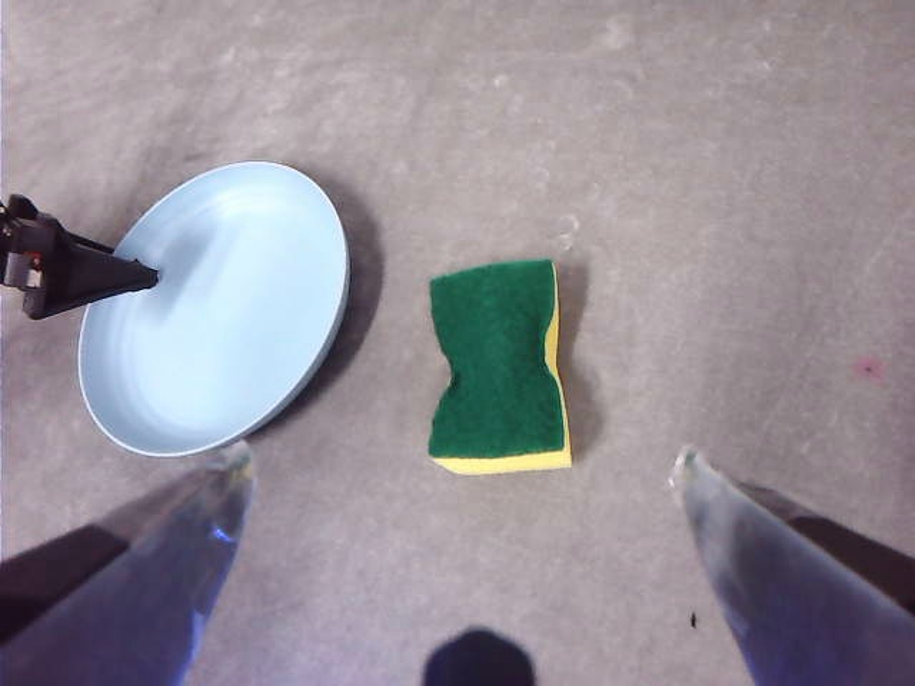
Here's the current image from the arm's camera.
Question: In this image, how far are the gripper's fingertips from the sponge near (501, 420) in centimetres? Reply in plain English.
Answer: Distance is 16.7 cm.

